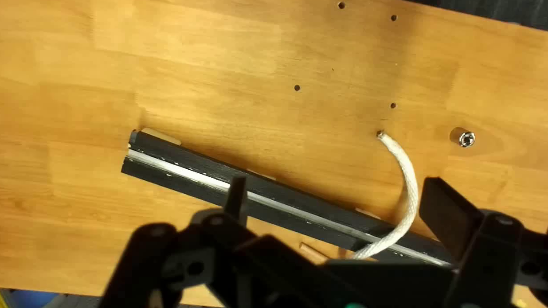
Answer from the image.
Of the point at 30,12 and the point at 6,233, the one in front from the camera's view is the point at 30,12.
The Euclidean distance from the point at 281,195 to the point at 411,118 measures 0.250 m.
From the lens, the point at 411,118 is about 0.537 m away.
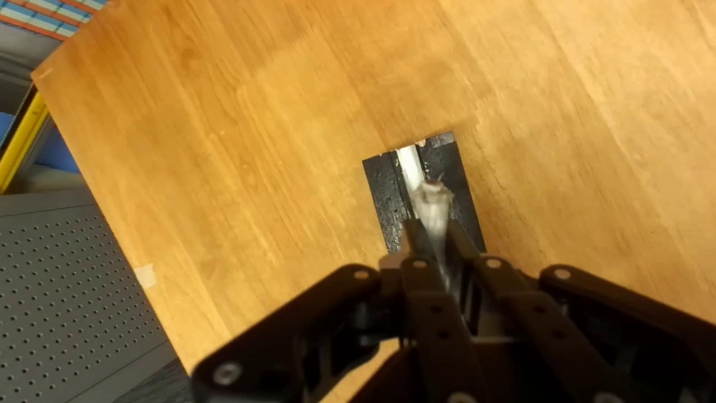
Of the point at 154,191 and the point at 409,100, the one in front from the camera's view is the point at 409,100.
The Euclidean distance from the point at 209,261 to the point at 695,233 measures 0.413 m.
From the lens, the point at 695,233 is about 0.298 m away.
